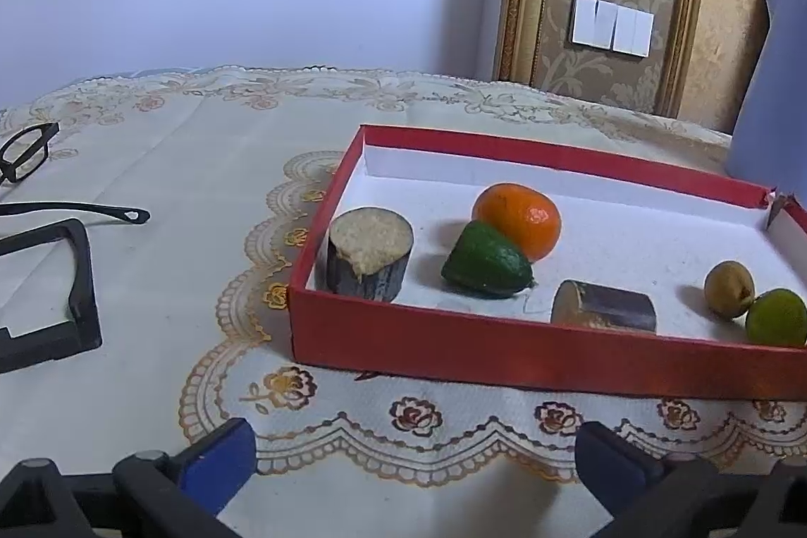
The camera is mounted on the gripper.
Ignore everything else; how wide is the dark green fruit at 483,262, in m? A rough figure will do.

It's about 0.04 meters across.

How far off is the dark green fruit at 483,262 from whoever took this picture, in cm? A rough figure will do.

It's roughly 22 centimeters from the lens.

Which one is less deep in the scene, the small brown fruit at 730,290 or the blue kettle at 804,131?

The small brown fruit is closer to the camera.

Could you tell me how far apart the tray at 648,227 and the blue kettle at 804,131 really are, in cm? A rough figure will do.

I'd say 24 centimeters.

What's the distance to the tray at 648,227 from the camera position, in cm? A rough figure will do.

Estimated at 31 centimeters.

